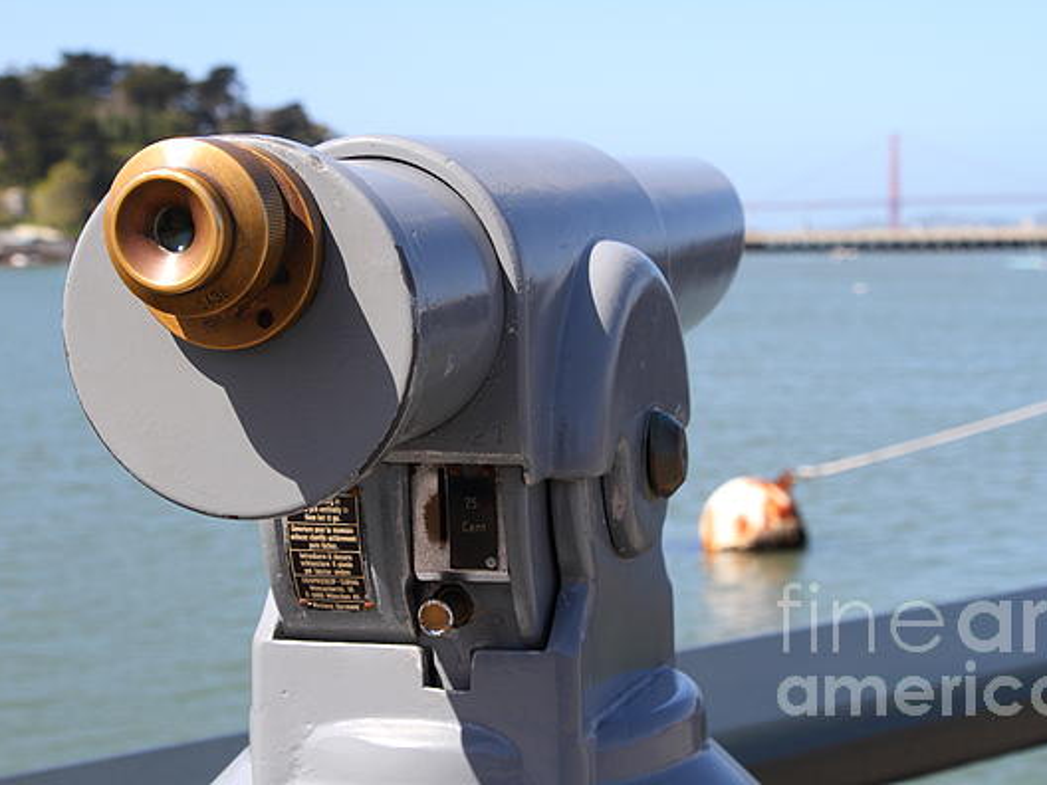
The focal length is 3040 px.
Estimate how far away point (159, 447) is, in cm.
188.4
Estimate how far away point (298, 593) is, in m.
2.051
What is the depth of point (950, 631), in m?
2.758
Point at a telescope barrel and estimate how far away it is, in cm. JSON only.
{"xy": [355, 304], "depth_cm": 186.0}
